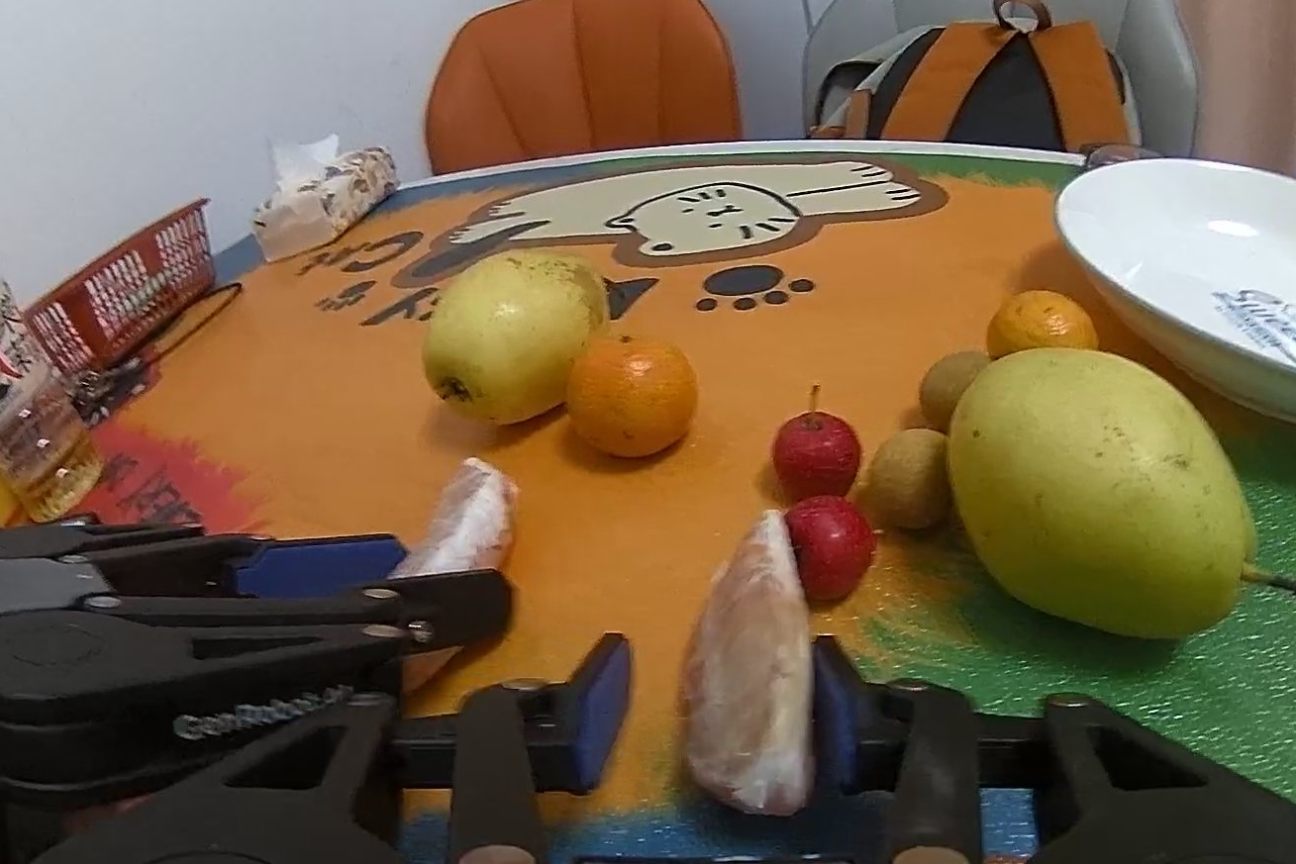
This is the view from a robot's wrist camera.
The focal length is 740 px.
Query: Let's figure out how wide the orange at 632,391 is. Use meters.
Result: About 0.042 m
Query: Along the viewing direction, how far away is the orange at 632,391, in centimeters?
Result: About 22.8 cm
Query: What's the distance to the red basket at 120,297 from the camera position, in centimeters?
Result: About 47.3 cm
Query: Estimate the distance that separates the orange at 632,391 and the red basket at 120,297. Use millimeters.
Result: About 566 mm
